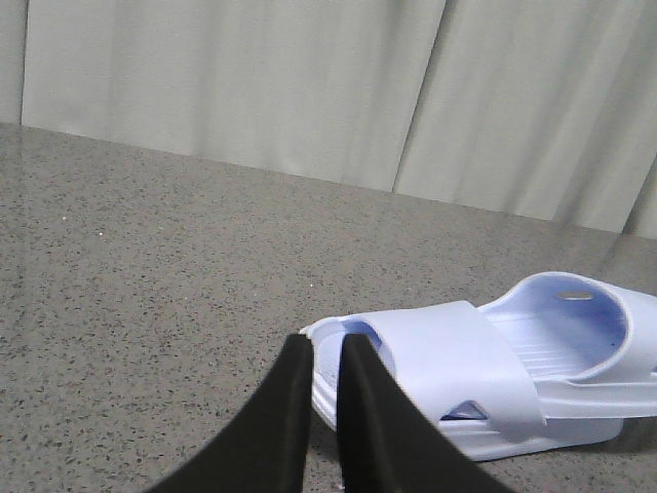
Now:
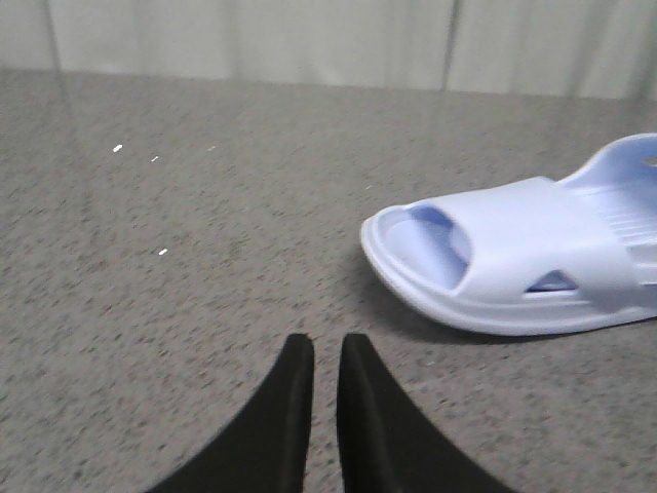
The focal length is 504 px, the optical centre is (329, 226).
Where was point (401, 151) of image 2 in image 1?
[346, 251]
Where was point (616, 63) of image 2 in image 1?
[549, 187]
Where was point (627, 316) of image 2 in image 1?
[532, 447]
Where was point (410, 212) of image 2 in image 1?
[344, 324]
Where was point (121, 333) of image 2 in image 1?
[29, 433]
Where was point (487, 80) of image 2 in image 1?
[433, 188]
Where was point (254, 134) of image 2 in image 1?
[205, 217]
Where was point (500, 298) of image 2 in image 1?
hidden
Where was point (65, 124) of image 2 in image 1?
[13, 186]
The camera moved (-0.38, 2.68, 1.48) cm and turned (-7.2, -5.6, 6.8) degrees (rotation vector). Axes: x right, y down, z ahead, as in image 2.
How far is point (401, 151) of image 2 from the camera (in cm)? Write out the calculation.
Match in image 1: (346, 251)
Lens distortion: small
Without the rotation = (346, 251) rotated by (7.2, 5.6, -6.8) degrees = (395, 182)
Disparity in y = 182 − 151 = 31 px
Pixels from centre = 182 − 226 = -44 px
Depth = (focal length × move down − pixels from centre × move ahead) / disparity = (504 × 2.68 − (-44) × 1.48) / 31 = (1350.72 − (-65.12)) / 31 = 1415.84 / 31 = 45.7 cm
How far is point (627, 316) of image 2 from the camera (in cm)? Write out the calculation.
Match in image 1: (532, 447)
Lens distortion: small
Without the rotation = (532, 447) rotated by (7.2, 5.6, -6.8) degrees = (603, 356)
Disparity in y = 356 − 316 = 40 px
Pixels from centre = 356 − 226 = 130 px
Depth = (focal length × move down − pixels from centre × move ahead) / disparity = (504 × 2.68 − 130 × 1.48) / 40 = (1350.72 − 192.4) / 40 = 1158.32 / 40 = 29.0 cm
